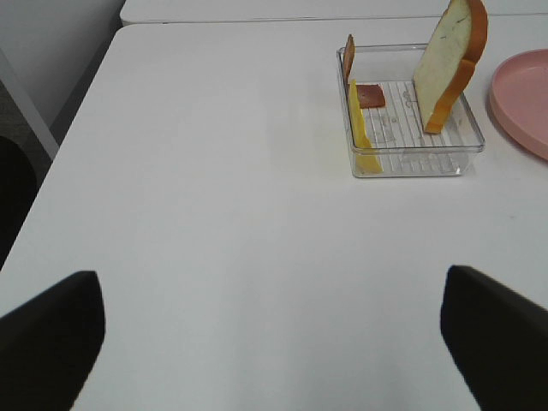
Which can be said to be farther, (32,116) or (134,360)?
(32,116)

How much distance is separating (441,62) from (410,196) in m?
0.162

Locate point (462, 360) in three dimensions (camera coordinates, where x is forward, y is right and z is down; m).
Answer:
(0.111, 0.050, 0.045)

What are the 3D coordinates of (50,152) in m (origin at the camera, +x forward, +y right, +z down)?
(0.670, -0.349, -0.053)

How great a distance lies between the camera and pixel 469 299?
107 mm

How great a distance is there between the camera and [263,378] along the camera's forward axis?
330 millimetres

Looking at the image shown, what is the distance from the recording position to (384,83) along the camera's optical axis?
1.884ft

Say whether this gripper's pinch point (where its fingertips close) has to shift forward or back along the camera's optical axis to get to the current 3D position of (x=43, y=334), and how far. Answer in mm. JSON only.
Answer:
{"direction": "back", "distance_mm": 30}

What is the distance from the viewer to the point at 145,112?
54.8 cm

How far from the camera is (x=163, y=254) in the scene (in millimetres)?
408

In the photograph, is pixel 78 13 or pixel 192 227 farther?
pixel 78 13

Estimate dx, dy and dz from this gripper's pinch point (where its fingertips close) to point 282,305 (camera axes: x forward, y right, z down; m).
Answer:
(0.249, 0.009, 0.072)

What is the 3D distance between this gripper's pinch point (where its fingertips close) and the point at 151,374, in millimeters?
262

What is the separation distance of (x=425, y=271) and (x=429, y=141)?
0.576ft

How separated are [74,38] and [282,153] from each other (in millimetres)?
400

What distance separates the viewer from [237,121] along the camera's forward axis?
533 mm

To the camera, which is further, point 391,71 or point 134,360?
point 391,71

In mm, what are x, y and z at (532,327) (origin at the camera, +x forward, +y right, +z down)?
(85, 52, 28)

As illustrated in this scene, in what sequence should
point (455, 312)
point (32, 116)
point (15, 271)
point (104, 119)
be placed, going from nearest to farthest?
1. point (455, 312)
2. point (15, 271)
3. point (104, 119)
4. point (32, 116)

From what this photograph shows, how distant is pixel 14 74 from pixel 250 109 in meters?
0.307

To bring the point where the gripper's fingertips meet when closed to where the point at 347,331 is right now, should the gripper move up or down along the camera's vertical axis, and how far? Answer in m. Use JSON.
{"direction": "down", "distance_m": 0.089}

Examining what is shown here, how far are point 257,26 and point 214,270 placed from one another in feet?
1.429

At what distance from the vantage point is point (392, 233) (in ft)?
1.371

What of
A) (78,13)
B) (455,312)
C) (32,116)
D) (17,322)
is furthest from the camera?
(78,13)

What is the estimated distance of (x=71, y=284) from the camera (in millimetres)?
105

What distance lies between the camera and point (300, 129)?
1.707 ft

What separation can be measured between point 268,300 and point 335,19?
19.44 inches
